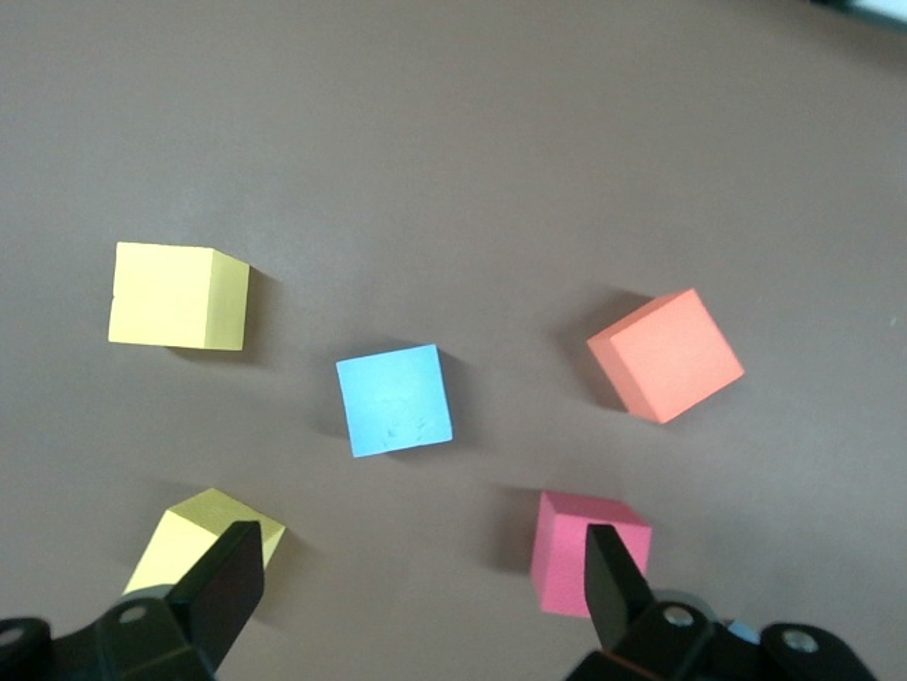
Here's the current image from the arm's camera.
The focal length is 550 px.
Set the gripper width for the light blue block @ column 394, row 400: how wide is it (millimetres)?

Close to 60 millimetres.

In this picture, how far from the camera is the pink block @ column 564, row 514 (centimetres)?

Its depth is about 33.6 centimetres.

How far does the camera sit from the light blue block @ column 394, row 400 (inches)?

The depth is 13.0 inches.

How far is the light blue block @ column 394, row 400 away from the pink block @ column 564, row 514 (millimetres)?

approx 125 millimetres

